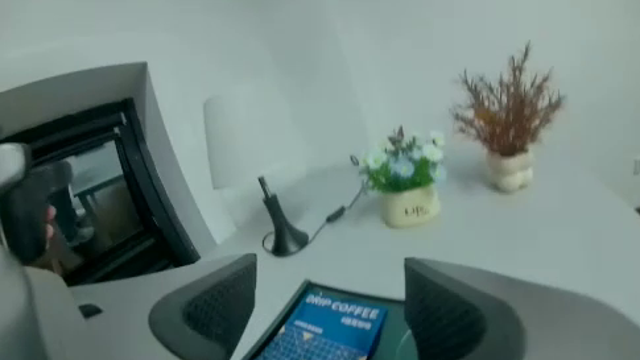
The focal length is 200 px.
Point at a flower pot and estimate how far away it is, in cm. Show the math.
Position in the image: (409, 209)
Edge pixels: (383, 212), (438, 203)
Size in pixels = sqrt((438 - 383)^2 + (212 - 203)^2) = 56 px
Real size: about 11.3 cm
Distance = focal length * real size / size in pixels = 200 * 11.3 / 56 = 40.4 cm
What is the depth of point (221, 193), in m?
0.614
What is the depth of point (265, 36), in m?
0.896
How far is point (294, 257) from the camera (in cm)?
40.8
